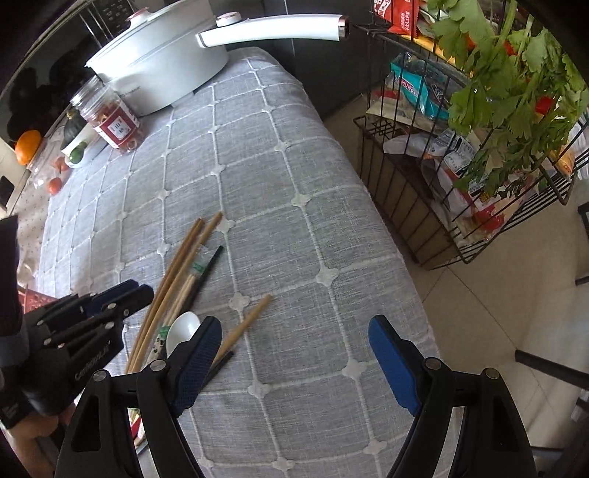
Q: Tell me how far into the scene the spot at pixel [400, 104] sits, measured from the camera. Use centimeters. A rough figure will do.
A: Depth: 25 centimeters.
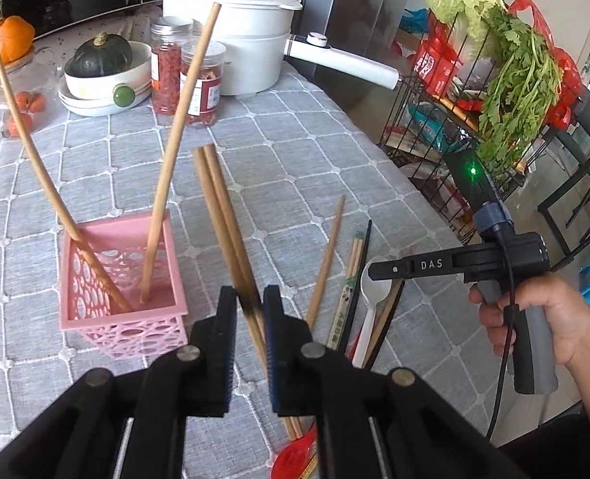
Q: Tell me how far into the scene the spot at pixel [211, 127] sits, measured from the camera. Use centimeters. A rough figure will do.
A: Depth: 40 centimeters.
